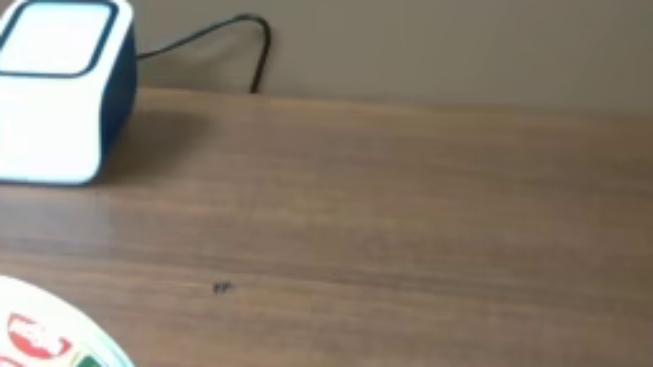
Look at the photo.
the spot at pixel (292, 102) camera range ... 62.7 centimetres
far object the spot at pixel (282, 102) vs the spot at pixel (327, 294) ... The spot at pixel (282, 102)
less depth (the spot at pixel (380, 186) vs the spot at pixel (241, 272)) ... The spot at pixel (241, 272)
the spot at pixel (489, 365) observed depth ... 37.8 centimetres
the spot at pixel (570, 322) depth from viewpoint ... 40.5 centimetres
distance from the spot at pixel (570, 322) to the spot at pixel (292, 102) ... 29.5 centimetres
